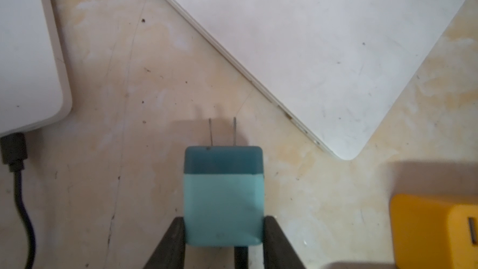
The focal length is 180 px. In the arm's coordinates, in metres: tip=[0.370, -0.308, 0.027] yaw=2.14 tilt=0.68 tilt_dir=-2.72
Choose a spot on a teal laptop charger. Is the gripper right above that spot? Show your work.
Teal laptop charger: at (223, 197)
Where the gripper would land: (221, 226)
Error right in the picture ≈ -0.001 m
Error up in the picture ≈ 0.016 m
Picture right, in the arm's axes = (cos(yaw), sin(yaw)) = (cos(2.14), sin(2.14)) = (-0.539, 0.842)
Picture up, in the arm's axes = (-sin(yaw), cos(yaw)) = (-0.842, -0.539)
Move = error right × picture right + error up × picture up = -0.001 × (-0.539, 0.842) + 0.016 × (-0.842, -0.539) = (-0.013, -0.009) m
New position = tip + move = (0.370, -0.308) + (-0.013, -0.009) = (0.357, -0.317) m
Distance to move = √((-0.013)² + (-0.009)²) = 0.016 m
Lined up (within 0.02 m)? 0.016 < 0.02, so yes
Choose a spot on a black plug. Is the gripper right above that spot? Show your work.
Black plug: at (14, 147)
Where the gripper would land: (221, 226)
Error right in the picture ≈ -0.114 m
Error up in the picture ≈ 0.040 m
Picture right, in the arm's axes = (cos(yaw), sin(yaw)) = (cos(2.14), sin(2.14)) = (-0.539, 0.842)
Picture up, in the arm's axes = (-sin(yaw), cos(yaw)) = (-0.842, -0.539)
Move = error right × picture right + error up × picture up = -0.114 × (-0.539, 0.842) + 0.040 × (-0.842, -0.539) = (0.028, -0.118) m
New position = tip + move = (0.370, -0.308) + (0.028, -0.118) = (0.398, -0.426) m
Distance to move = √(0.028² + (-0.118)²) = 0.121 m
Lined up (within 0.02 m)? 0.121 ≥ 0.02, so no
